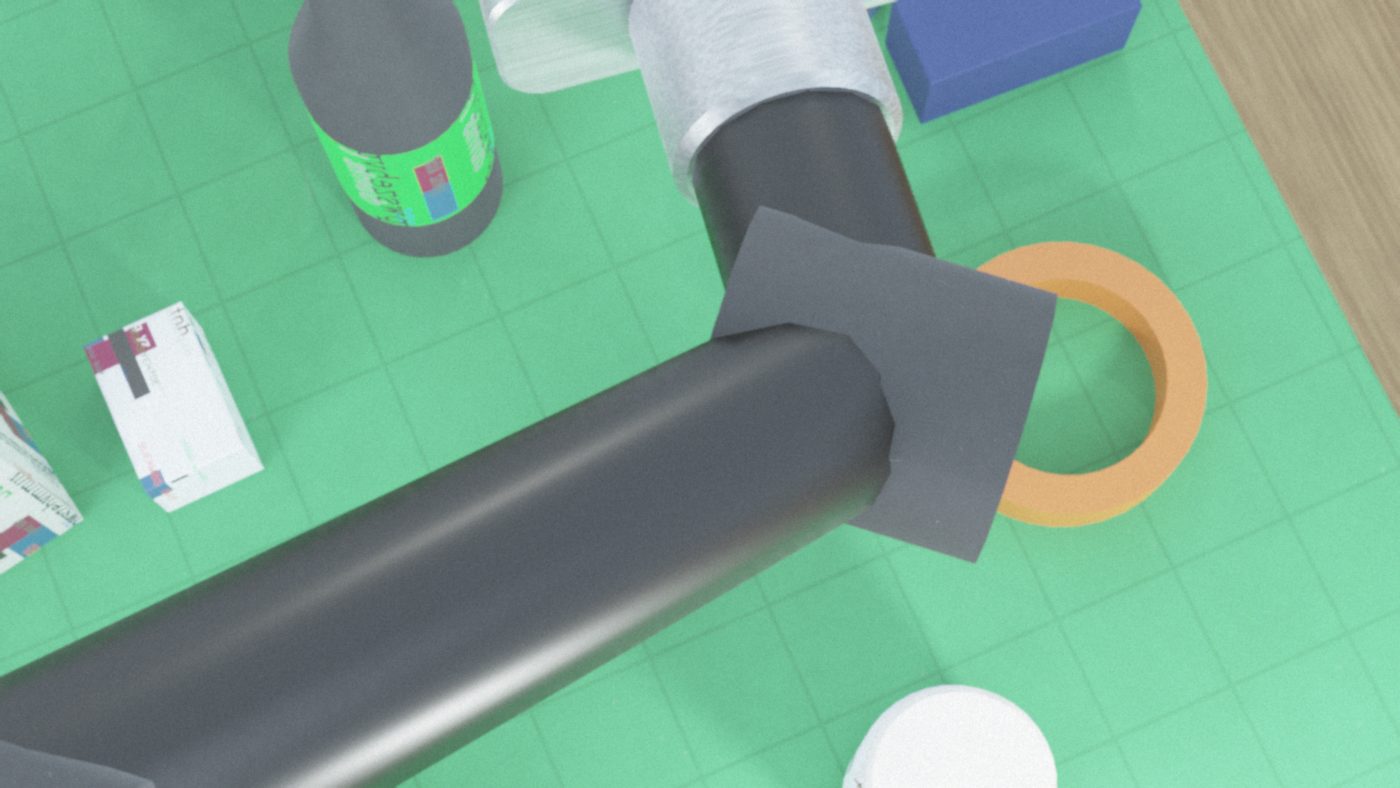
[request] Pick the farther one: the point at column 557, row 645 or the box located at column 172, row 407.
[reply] box located at column 172, row 407
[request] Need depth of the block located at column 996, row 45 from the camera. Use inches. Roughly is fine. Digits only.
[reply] 34
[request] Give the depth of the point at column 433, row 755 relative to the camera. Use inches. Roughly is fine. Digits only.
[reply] 17
